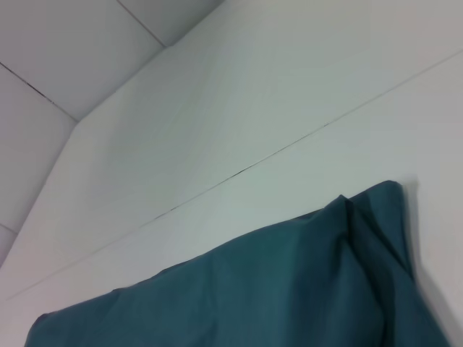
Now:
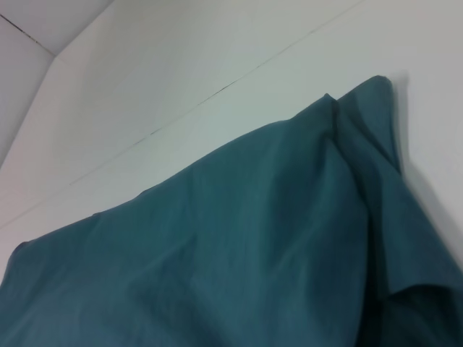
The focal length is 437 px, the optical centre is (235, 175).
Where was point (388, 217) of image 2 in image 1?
[404, 325]
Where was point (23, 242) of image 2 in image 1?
[44, 314]
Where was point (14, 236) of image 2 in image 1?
[32, 304]
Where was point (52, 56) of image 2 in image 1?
[75, 121]
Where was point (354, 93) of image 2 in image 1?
[366, 194]
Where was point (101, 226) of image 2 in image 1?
[121, 304]
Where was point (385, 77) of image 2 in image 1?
[396, 182]
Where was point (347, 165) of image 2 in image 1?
[363, 268]
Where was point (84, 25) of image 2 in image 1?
[107, 94]
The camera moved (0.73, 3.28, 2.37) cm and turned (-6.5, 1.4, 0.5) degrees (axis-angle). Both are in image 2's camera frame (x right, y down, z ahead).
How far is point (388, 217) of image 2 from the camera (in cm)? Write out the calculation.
Same point in image 1: (404, 325)
Lens distortion: small
Without the rotation = (404, 325) rotated by (6.5, -1.4, -0.5) degrees = (388, 269)
Parallax in y = 269 - 217 = 52 px
Pixels from centre = 269 - 175 = 94 px
Depth = (focal length * move down - pixels from centre * move ahead) / parallax = (437 * 3.28 - 94 * 2.37) / 52 = (1433.36 - 222.78) / 52 = 1210.58 / 52 = 23.3 cm
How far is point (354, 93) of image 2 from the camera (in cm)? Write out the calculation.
Same point in image 1: (366, 194)
Lens distortion: small
Without the rotation = (366, 194) rotated by (6.5, -1.4, -0.5) degrees = (355, 143)
Parallax in y = 143 - 93 = 50 px
Pixels from centre = 143 - 175 = -32 px
Depth = (focal length * move down - pixels from centre * move ahead) / parallax = (437 * 3.28 - (-32) * 2.37) / 50 = (1433.36 - (-75.84)) / 50 = 1509.2 / 50 = 30.2 cm
